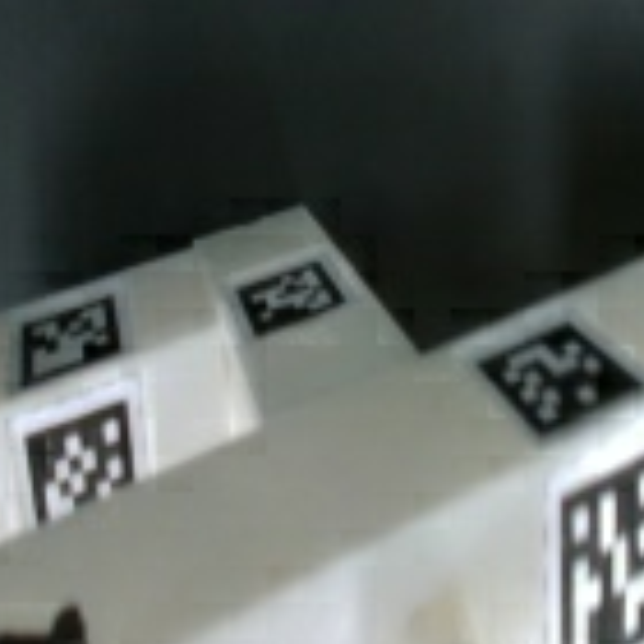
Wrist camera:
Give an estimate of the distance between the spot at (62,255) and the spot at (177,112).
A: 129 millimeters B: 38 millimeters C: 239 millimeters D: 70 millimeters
B: 38 millimeters
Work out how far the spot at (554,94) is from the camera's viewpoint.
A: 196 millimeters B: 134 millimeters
A: 196 millimeters
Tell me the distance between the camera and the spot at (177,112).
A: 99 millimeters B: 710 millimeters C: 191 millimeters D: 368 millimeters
C: 191 millimeters
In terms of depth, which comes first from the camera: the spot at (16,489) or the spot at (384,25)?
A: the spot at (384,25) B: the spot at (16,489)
B: the spot at (16,489)
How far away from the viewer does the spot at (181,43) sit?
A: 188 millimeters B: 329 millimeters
A: 188 millimeters
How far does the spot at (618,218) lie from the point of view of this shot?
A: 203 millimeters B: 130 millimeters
A: 203 millimeters
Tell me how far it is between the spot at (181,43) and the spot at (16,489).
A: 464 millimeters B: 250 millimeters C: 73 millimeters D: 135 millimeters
C: 73 millimeters
